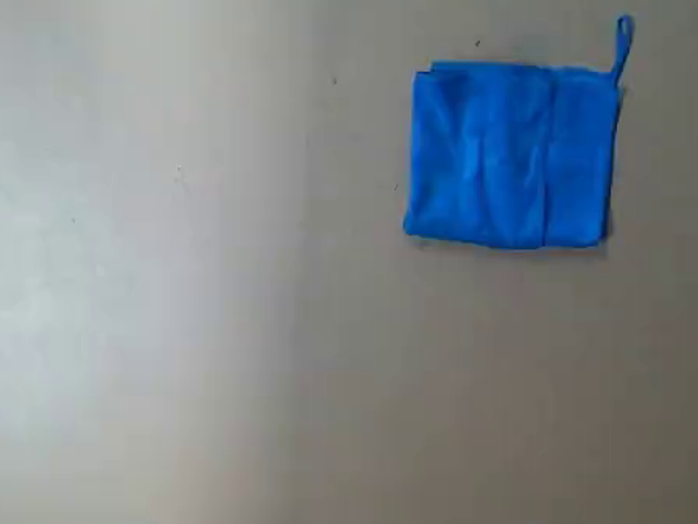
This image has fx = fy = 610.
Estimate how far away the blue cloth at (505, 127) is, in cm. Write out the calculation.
Physical span ≈ 16.9 cm
Endpoints: (414, 121), (614, 135)
Span in the image = √((614 - 414)² + (135 - 121)²) = 200 px
Distance from the camera = focal length · physical span / span in the image = 610 · 16.9 / 200 = 51.5 cm
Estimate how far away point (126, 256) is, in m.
0.546
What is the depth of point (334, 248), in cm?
53.9
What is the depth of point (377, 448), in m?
0.584
